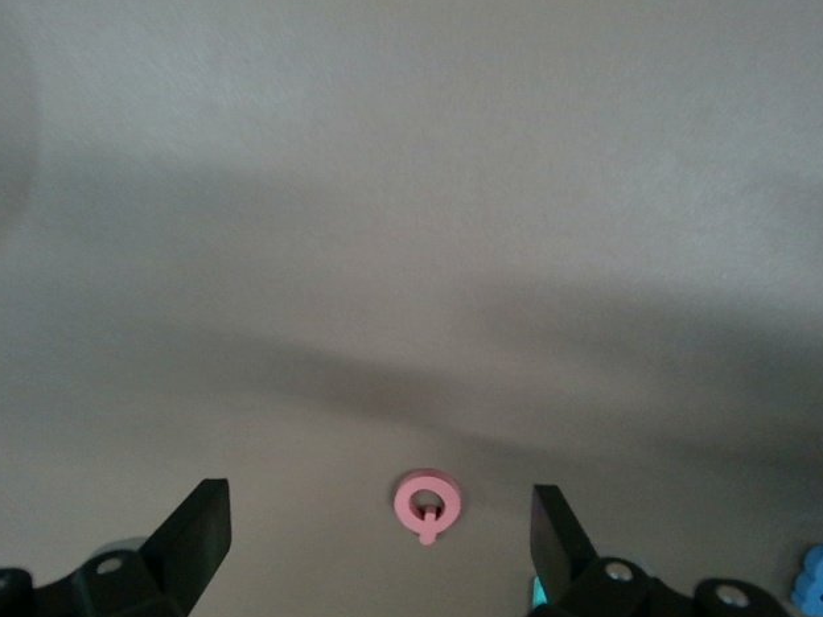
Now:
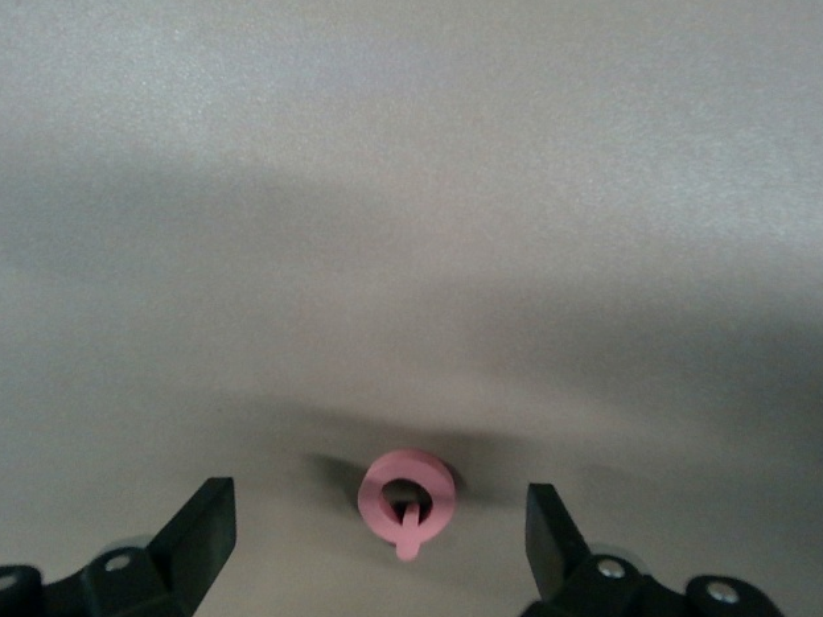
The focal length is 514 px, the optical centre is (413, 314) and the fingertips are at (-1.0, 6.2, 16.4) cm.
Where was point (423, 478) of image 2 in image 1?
[438, 488]
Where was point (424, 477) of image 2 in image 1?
[439, 487]
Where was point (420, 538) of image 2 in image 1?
[438, 529]
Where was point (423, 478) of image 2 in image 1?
[438, 488]
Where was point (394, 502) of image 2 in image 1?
[417, 504]
